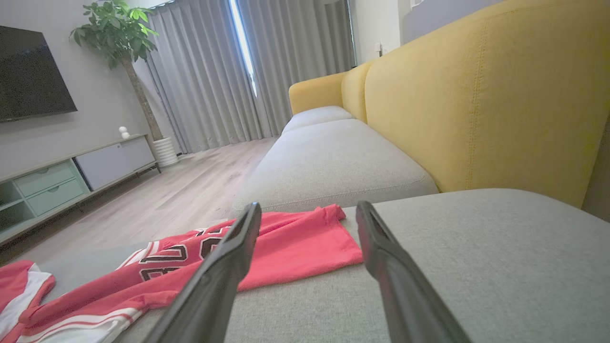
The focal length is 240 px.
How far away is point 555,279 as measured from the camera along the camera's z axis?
21.3 cm

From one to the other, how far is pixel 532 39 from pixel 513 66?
0.053m

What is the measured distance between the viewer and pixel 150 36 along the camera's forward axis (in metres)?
3.000

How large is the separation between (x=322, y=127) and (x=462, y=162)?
0.908 m

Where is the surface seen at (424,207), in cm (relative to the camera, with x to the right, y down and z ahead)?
(19.5, 2.8, 38.3)

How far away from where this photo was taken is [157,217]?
158.0cm

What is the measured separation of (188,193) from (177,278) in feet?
6.003

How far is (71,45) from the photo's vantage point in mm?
2291

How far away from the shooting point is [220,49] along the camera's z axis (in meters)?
3.272

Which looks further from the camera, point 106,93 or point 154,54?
point 154,54

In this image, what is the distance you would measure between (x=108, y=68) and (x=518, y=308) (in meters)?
3.925

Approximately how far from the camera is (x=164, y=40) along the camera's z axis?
325.5 cm

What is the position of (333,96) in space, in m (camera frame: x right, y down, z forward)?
(0.309, -1.044, 2.599)

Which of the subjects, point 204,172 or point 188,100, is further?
point 188,100

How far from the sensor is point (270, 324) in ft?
0.747

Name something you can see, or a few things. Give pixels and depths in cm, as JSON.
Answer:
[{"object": "jersey", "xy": [286, 243], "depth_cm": 33.7}]

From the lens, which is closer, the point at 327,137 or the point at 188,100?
the point at 327,137

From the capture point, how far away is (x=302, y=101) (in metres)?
2.678
